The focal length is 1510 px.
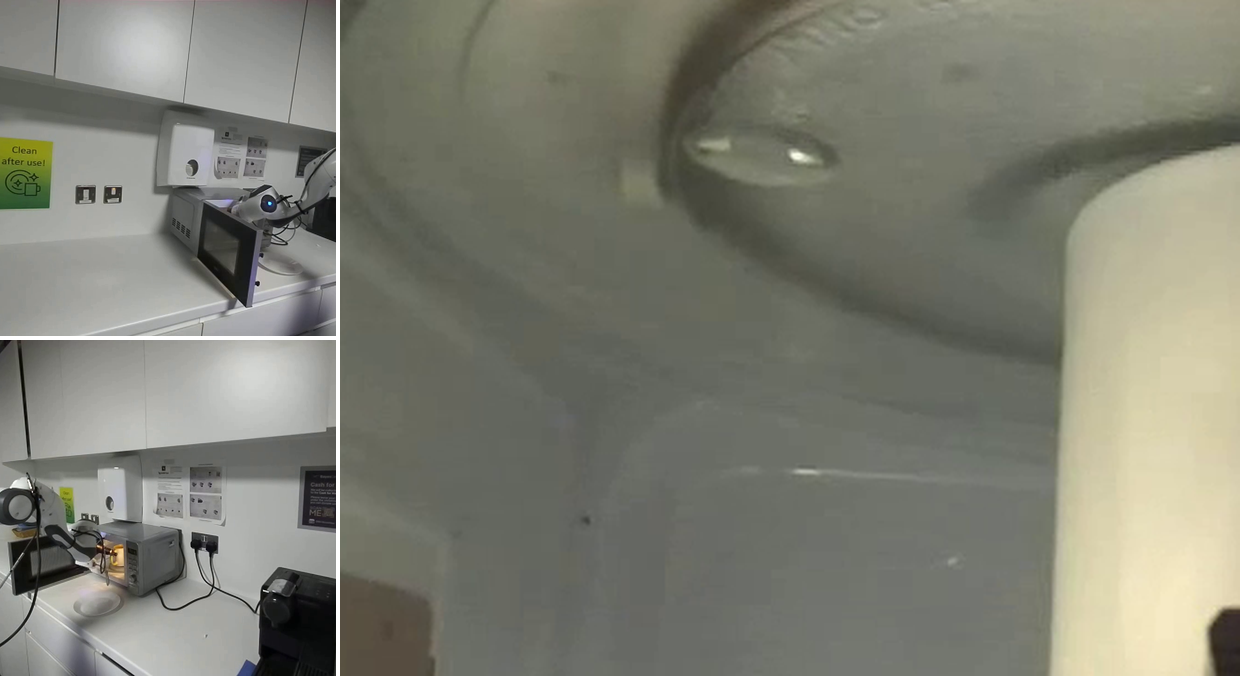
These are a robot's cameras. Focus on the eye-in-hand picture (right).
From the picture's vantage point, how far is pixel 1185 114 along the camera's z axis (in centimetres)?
19.4

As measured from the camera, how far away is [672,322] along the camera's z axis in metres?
0.304

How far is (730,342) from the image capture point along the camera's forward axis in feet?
1.034

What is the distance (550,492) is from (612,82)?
15.7 cm

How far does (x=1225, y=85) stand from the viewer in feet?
0.612

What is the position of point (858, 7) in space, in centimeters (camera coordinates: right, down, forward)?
(0.9, -3.8, 18.1)

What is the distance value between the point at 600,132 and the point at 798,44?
0.041m

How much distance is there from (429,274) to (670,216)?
0.046 meters

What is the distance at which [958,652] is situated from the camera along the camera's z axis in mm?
369

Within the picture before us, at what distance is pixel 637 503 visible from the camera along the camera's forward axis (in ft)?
1.235

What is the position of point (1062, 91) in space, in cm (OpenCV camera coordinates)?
(3.5, -3.1, 19.4)

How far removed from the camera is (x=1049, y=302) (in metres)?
0.273

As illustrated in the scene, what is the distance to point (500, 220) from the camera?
25.0cm

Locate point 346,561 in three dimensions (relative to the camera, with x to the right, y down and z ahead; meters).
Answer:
(-0.069, 0.036, 0.258)

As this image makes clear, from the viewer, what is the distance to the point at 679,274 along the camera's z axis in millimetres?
279

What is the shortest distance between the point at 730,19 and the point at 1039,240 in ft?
0.249
